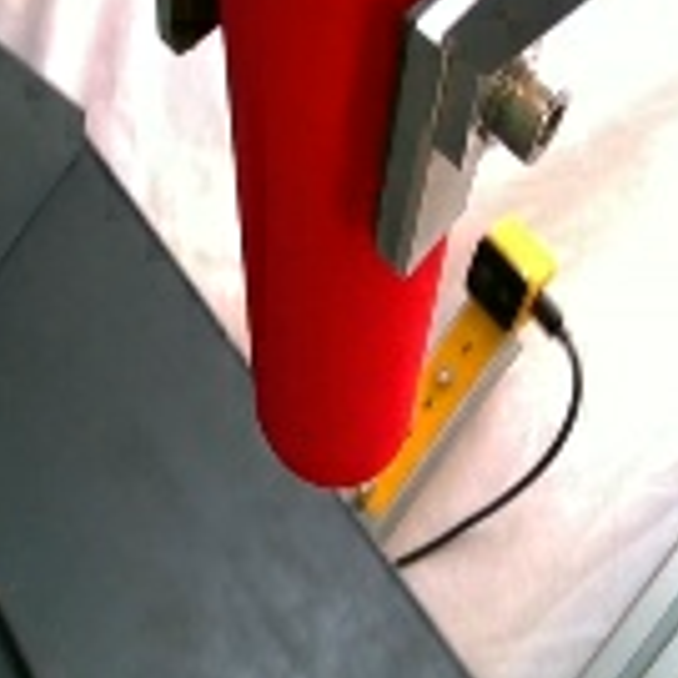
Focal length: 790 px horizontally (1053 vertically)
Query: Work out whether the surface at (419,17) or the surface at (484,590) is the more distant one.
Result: The surface at (484,590)
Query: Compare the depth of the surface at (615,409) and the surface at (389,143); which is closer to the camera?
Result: The surface at (389,143)
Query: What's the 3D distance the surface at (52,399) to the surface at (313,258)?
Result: About 384 mm
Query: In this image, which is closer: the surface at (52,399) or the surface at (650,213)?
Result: The surface at (52,399)
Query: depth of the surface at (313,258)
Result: About 159 mm
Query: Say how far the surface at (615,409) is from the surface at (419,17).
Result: About 487 mm
